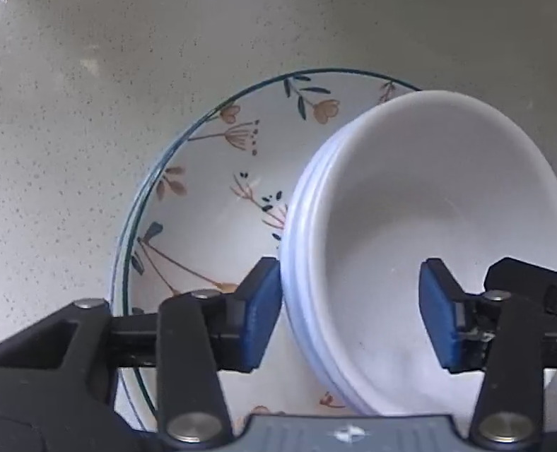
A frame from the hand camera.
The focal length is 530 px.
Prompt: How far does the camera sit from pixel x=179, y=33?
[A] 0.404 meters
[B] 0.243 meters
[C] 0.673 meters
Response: B

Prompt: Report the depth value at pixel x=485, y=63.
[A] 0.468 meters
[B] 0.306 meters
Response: B

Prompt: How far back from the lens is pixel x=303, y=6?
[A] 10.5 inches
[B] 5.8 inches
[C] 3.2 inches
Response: A

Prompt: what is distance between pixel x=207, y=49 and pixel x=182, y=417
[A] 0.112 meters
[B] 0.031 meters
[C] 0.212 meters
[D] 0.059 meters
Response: C

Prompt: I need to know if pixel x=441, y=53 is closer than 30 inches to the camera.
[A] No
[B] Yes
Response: B

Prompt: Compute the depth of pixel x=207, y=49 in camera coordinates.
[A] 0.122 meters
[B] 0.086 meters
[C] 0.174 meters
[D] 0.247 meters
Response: D

